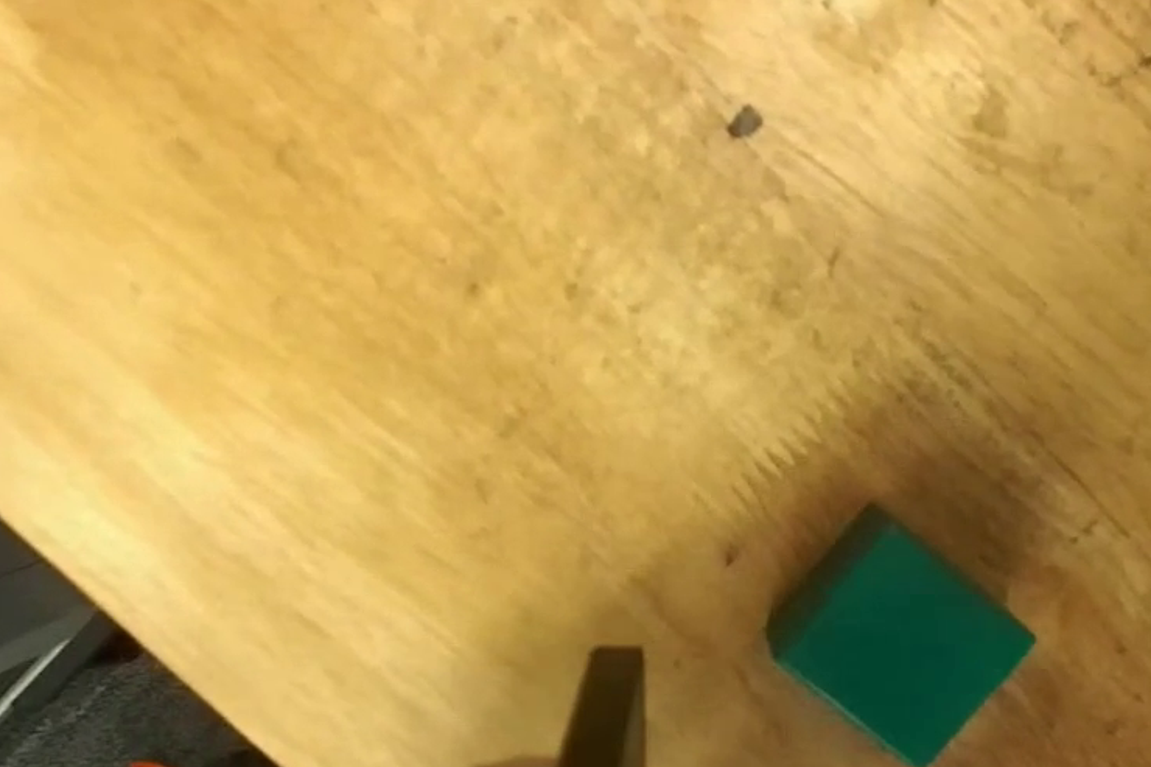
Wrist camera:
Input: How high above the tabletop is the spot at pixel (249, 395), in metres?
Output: 0.00 metres
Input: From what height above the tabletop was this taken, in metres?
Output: 0.21 metres
